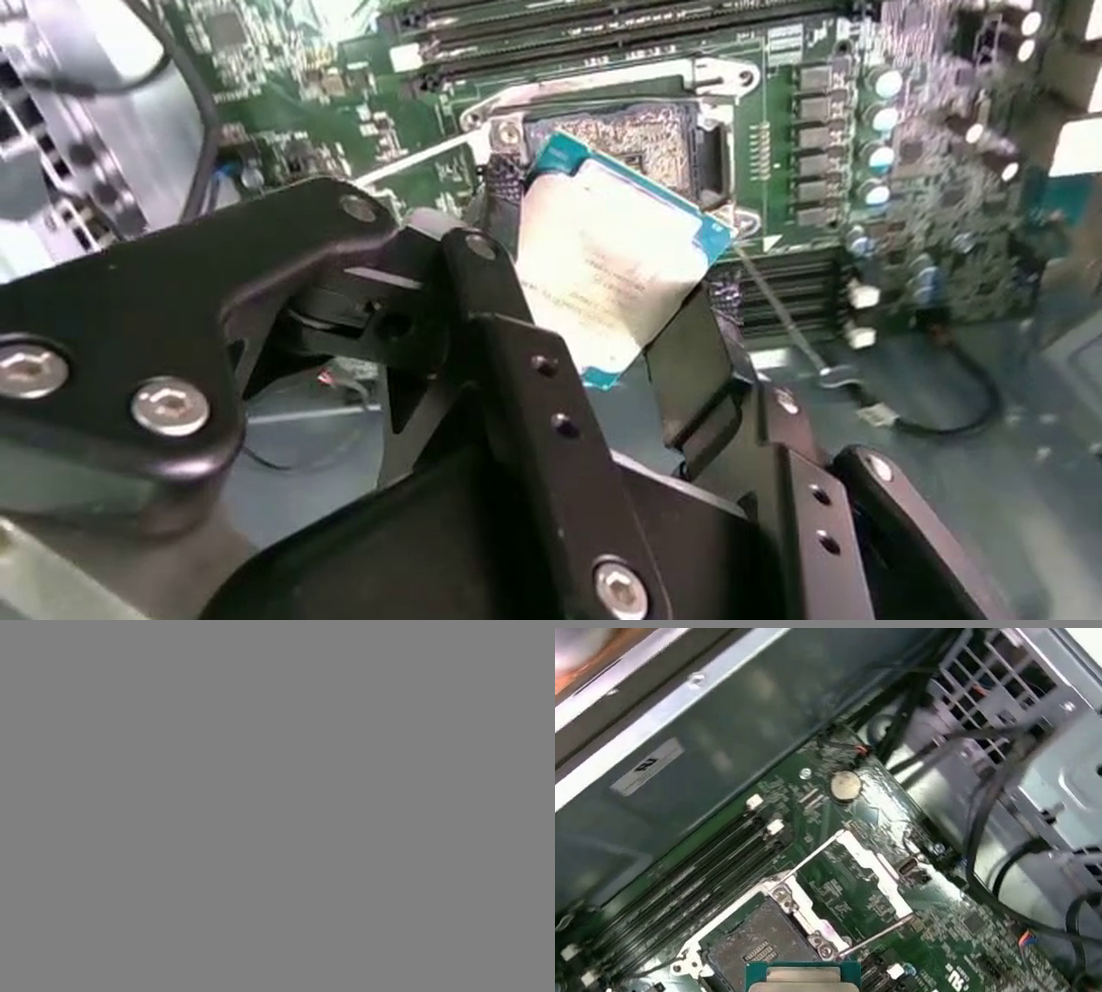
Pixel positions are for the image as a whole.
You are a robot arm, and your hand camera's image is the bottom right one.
Set the gripper width for the round coin battery at (842, 785): how wide is it?
A: 41mm
B: 20mm
Answer:
B
